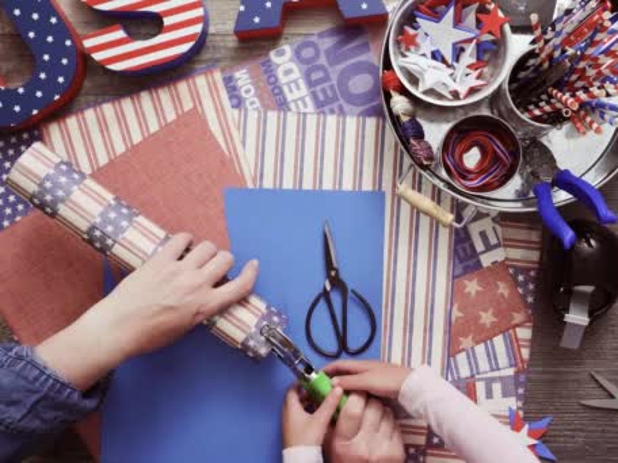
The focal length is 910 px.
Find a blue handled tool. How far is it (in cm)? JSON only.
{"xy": [565, 183], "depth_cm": 91.0}
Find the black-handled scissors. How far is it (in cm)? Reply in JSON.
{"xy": [344, 298], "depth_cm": 100.7}
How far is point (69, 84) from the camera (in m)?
0.989
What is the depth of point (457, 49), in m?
0.952
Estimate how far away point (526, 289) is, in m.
1.012
